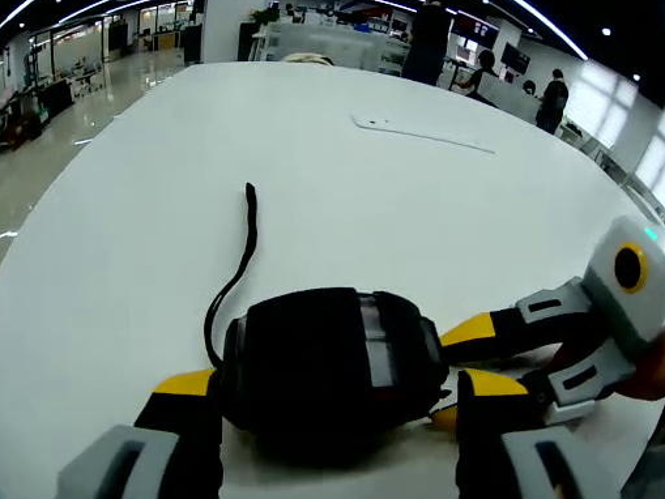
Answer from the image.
Prompt: I want to know how far point (529, 306) is from the camera. Use centimetres.
Response: 14.4 cm

Prompt: Distance of point (529, 306) relative to point (350, 73) (centimetres)?
Response: 84.4 cm

Prompt: depth of point (153, 319)
Use centimetres.
Response: 14.6 cm

Prompt: what's the real distance point (485, 252) to point (153, 319)
Use centimetres.
Response: 28.4 cm

